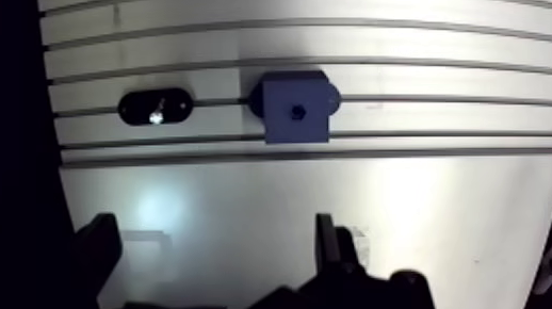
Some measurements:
The depth at the surface at (167, 36) is 50.0 centimeters.
Judging by eye, the surface at (274, 242) is 58.9 centimeters from the camera.
The distance of the surface at (147, 185) from the surface at (512, 292) is about 65.1 centimeters.
Measured in 3D, the distance from the surface at (248, 152) to the surface at (167, 36) is 19.1 centimeters.
In camera coordinates, the surface at (512, 292) has a depth of 62.6 centimeters.
The surface at (147, 185) is at a depth of 55.9 centimeters.
